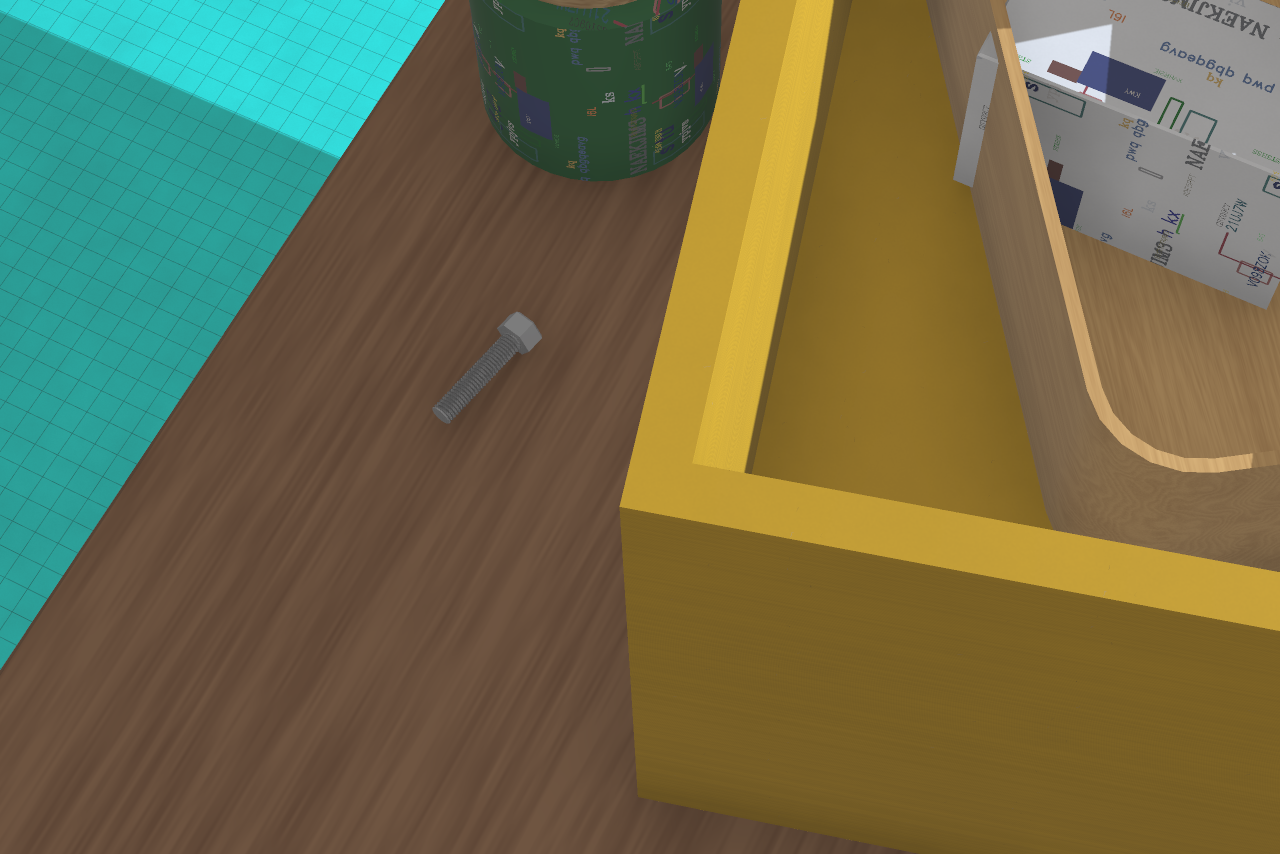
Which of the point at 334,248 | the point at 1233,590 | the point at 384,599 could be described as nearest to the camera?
the point at 1233,590

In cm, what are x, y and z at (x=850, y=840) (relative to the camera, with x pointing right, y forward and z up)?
(6.5, 71.0, -12.8)

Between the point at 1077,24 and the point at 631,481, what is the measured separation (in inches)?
11.81

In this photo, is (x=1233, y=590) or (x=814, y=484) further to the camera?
(x=814, y=484)

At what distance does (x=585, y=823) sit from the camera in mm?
714

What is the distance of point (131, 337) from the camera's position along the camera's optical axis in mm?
1559

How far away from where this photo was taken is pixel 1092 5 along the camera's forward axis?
2.452 ft

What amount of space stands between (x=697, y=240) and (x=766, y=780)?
0.20m

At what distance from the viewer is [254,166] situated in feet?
5.31

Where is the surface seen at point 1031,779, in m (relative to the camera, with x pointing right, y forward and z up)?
(0.106, 0.625, -0.096)

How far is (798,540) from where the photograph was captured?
20.29 inches

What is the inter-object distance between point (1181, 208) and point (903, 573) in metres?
0.28

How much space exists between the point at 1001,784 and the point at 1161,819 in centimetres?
4.5

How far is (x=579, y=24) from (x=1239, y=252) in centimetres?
23.1

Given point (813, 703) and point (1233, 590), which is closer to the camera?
point (1233, 590)

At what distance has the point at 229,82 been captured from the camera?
64.98 inches

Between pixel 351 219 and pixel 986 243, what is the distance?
0.22 m

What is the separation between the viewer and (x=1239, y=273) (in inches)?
30.38

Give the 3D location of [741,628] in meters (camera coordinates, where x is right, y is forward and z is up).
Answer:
(0.025, 0.571, -0.050)

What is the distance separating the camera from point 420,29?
1.67m

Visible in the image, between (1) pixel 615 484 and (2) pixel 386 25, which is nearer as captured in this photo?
(1) pixel 615 484

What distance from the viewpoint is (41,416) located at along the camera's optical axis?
153.4 cm

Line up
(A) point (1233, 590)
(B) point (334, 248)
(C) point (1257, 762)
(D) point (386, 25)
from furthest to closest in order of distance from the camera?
(D) point (386, 25) > (B) point (334, 248) > (C) point (1257, 762) > (A) point (1233, 590)
